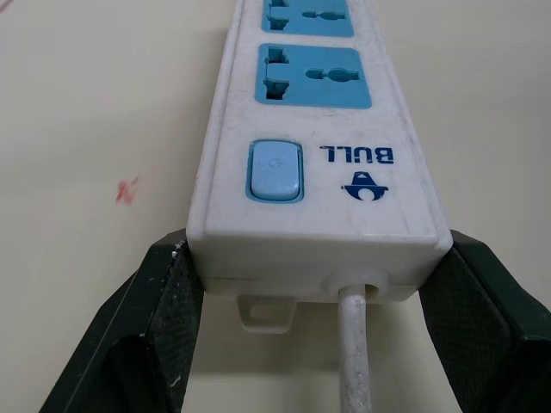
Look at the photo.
**Question:** How far is the surface at x=225, y=182 from where the picture was taken (millimetres)? No need to be exact. Tell me briefly.
**Answer:** Roughly 78 mm from the viewpoint.

**Question:** How far is the surface at x=174, y=291 from where the picture was taken (millimetres)? No need to be exact. Tell me briefly.
**Answer:** Roughly 69 mm from the viewpoint.

**Question:** How far is the surface at x=259, y=52 from where the picture was taken (millimetres)? No need to be exact. Tell me briefly.
**Answer:** Roughly 111 mm from the viewpoint.

**Question:** How far is the surface at x=83, y=348 from where the picture was taken (millimetres)? No need to be exact. Tell me briefly.
**Answer:** Roughly 57 mm from the viewpoint.

**Question:** How far is the surface at x=350, y=255 from where the picture was taken (millimetres)? No need to be exact. Tell me briefly.
**Answer:** Roughly 74 mm from the viewpoint.

**Question:** How far is the surface at x=165, y=307 from where the picture was taken (millimetres)? No need to be exact. Tell me briefly.
**Answer:** Roughly 64 mm from the viewpoint.

**Question:** Tell me the distance between the surface at x=165, y=307 and the surface at x=350, y=255. (Unit: millimetres) No need to be exact. Answer in a sentence.
**Answer:** I get 40 mm.

**Question:** How far back from the lens is the surface at x=125, y=223 (millimetres)? No need to be exact. Tell me briefly.
**Answer:** About 123 mm from the camera.

